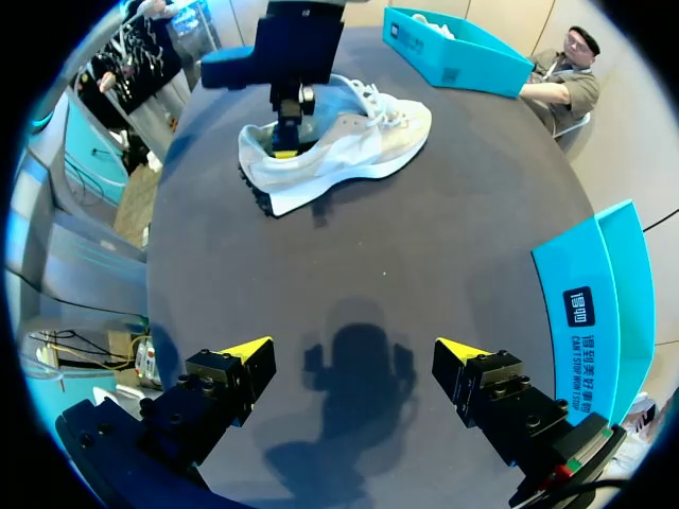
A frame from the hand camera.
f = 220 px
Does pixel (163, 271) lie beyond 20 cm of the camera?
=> yes
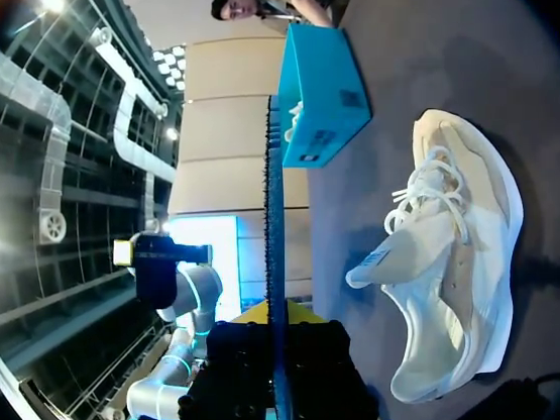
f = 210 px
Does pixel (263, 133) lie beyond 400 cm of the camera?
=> no
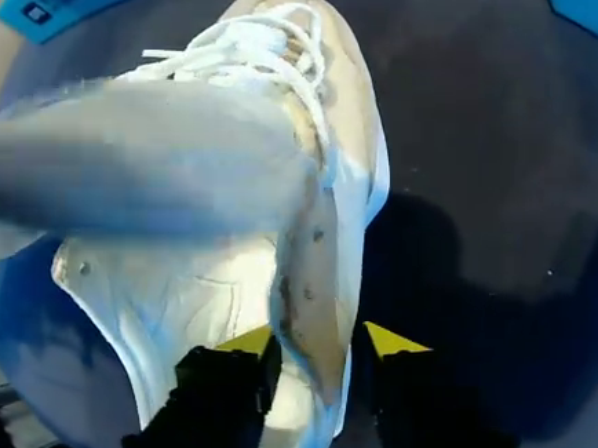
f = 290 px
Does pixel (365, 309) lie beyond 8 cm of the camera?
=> yes
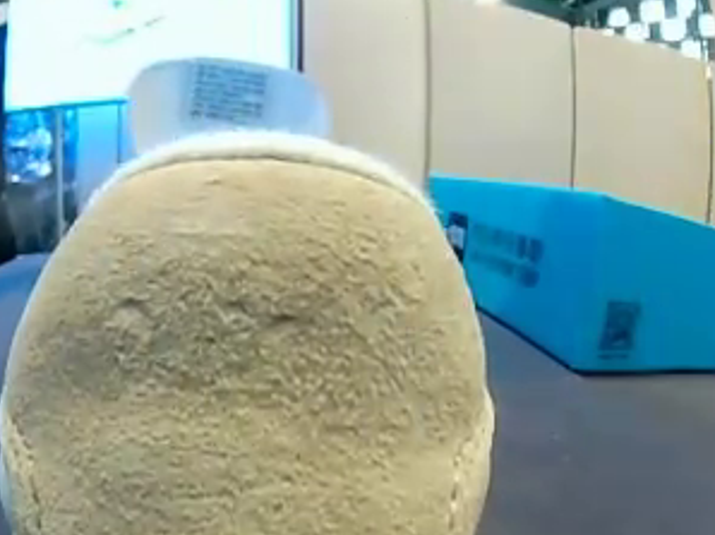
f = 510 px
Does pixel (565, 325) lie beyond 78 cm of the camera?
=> no
